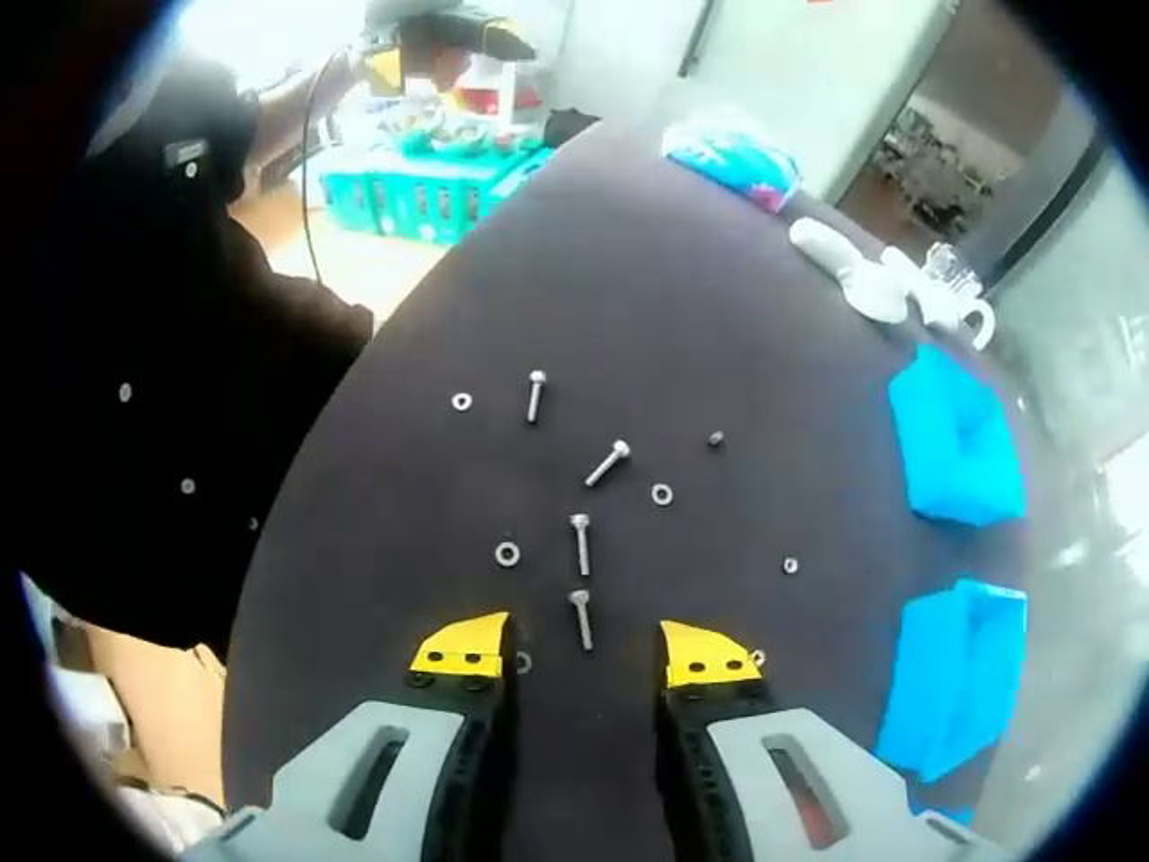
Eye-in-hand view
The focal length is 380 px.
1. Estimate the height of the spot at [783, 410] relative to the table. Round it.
0 cm
